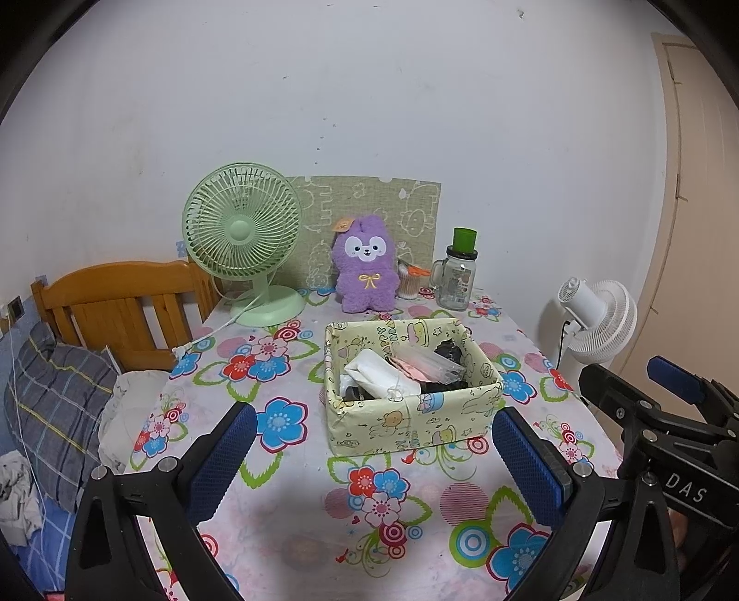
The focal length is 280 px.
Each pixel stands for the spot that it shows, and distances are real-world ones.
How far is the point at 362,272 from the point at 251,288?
1.019 feet

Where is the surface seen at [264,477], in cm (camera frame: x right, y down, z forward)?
(-12.3, 17.6, 27.3)

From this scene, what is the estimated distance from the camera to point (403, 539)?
0.22 m

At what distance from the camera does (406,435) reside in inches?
11.53

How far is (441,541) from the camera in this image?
218 millimetres

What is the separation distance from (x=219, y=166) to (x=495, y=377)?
698 mm

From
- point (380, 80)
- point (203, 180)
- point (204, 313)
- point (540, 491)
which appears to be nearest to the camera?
point (540, 491)

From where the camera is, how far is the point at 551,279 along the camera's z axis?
79.2cm

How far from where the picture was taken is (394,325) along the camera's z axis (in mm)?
397

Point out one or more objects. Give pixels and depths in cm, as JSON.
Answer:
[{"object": "patterned box", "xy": [413, 408], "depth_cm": 26.7}]

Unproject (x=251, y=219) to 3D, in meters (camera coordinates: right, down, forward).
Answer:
(-0.195, -0.166, 0.404)

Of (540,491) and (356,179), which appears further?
(356,179)

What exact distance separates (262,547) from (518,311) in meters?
0.91

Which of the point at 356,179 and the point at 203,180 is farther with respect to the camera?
the point at 356,179

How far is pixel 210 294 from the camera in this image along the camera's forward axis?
638 millimetres

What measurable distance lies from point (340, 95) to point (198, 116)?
34.4 cm

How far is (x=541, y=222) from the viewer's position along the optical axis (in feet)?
2.27

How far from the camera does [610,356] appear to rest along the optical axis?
1.976ft
